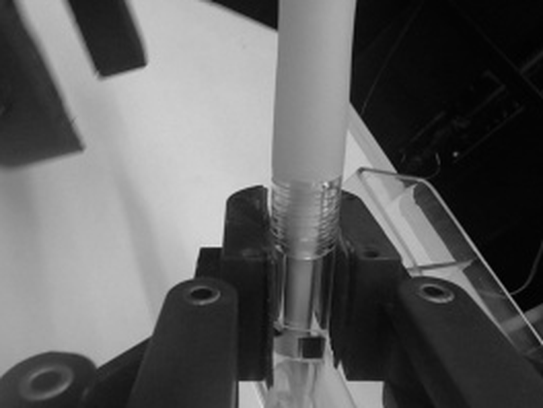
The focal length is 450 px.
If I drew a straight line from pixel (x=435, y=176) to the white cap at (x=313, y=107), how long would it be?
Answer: Around 210.6cm.
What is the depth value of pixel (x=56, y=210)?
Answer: Around 20.2cm.
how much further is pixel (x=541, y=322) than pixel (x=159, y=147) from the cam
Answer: Around 120.3cm.
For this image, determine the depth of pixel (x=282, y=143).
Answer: Around 8.0cm.
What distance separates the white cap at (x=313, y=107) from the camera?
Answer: Around 7.6cm.
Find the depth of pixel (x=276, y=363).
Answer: Around 9.1cm.
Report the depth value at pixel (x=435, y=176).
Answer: Around 205.0cm.
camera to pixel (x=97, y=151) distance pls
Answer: Around 24.0cm.
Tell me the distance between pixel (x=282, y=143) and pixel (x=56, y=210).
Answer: Around 15.9cm.
